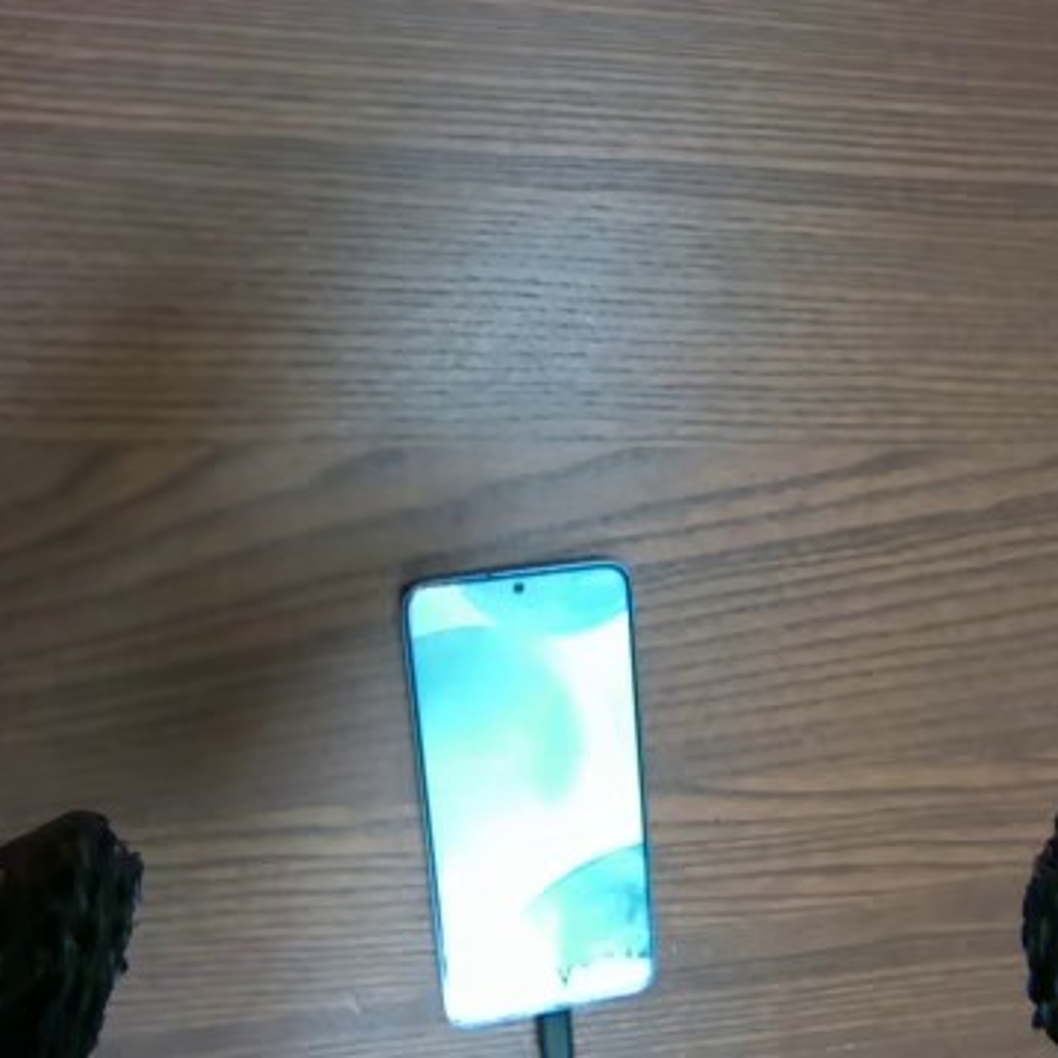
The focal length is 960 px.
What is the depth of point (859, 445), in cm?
33.9
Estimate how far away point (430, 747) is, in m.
0.309
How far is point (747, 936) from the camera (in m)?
0.358
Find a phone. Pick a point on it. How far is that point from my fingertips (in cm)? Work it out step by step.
Where the fingertips would meet: pixel (583, 869), depth ~ 9.5 cm
Phone: pixel (521, 656), depth ~ 31.1 cm
Ahead = object depth - fingertip depth = 31.1 - 9.5 = 21.6 cm
Right of the fingertips ~ -2.2 cm
Down from the fingertips ~ 0.7 cm
Straight-line distance = sqrt(ahead**2 + right**2 + down**2) = sqrt(21.6**2 + (-2.2)**2 + 0.7**2) = 21.7 cm
